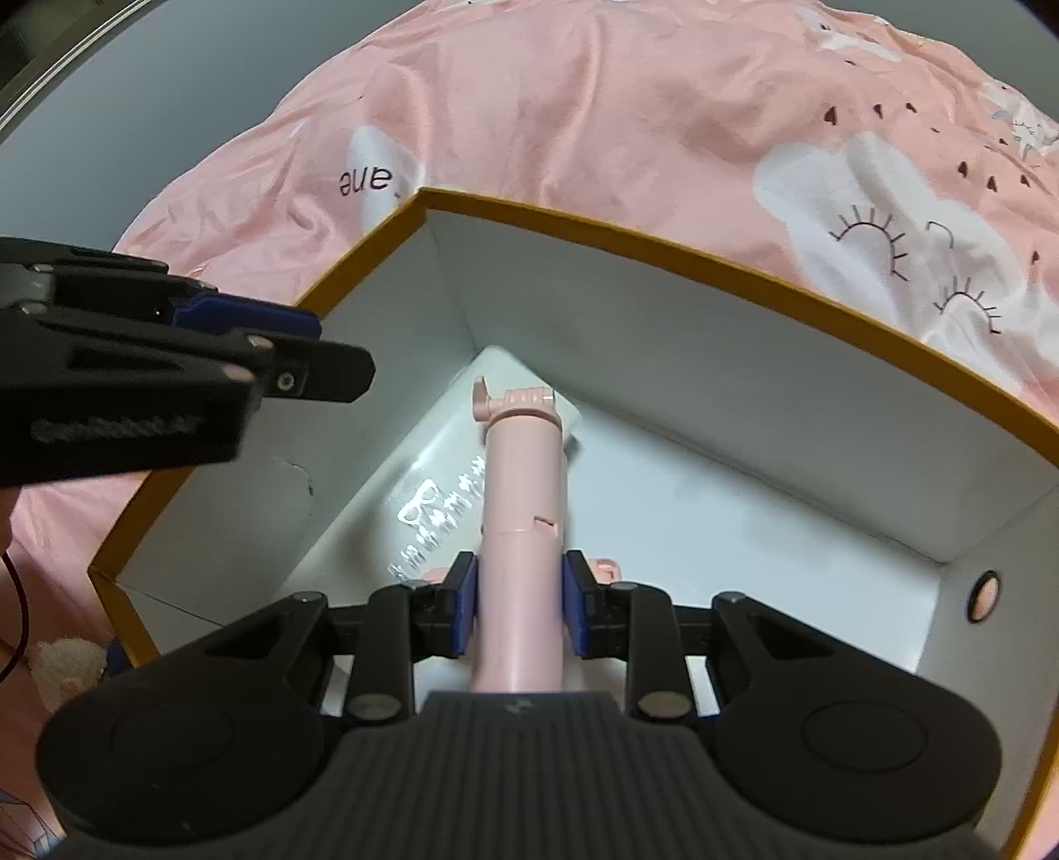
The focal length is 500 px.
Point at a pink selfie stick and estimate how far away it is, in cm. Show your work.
Position in the image: (523, 509)
Opposite edges: (482, 535), (563, 535)
Size in pixels = 563 - 482 = 81 px
Physical size ≈ 2.3 cm
Depth = focal length * physical size / size in pixels = 500 * 2.3 / 81 = 14.2 cm
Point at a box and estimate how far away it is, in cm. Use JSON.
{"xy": [766, 443], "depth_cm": 19.8}
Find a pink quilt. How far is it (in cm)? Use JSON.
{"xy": [840, 153], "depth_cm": 22.6}
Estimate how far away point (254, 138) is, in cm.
45.4
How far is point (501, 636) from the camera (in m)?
0.12
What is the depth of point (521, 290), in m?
0.22
